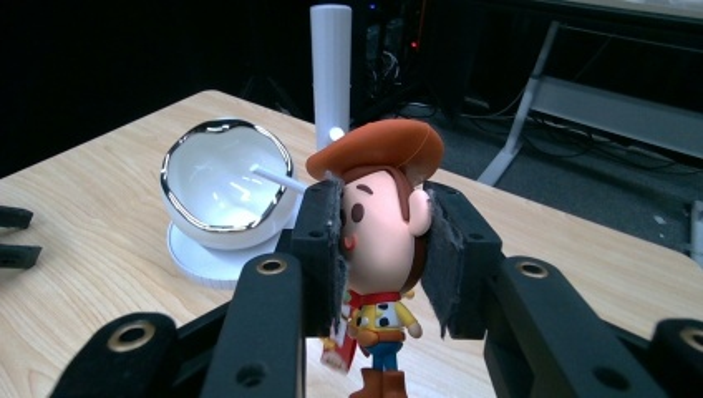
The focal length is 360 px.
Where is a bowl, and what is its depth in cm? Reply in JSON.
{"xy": [231, 209], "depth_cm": 40.9}
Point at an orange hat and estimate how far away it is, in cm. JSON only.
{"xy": [397, 143], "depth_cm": 9.9}
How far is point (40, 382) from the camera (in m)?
0.29
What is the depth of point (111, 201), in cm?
45.8
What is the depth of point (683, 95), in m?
1.40
